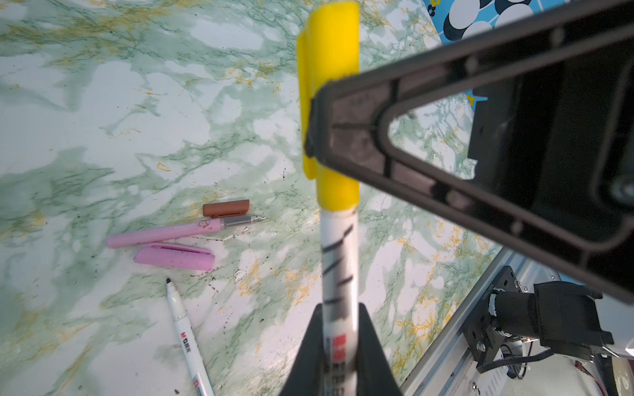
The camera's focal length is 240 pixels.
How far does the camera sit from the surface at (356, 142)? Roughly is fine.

0.05 metres

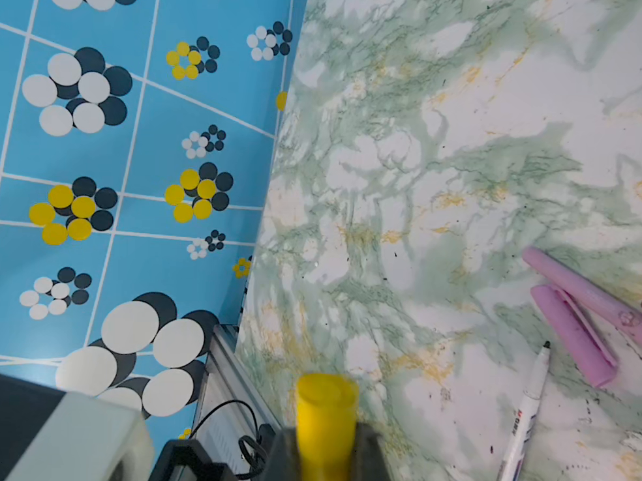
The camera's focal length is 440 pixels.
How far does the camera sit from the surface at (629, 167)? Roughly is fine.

0.24 metres

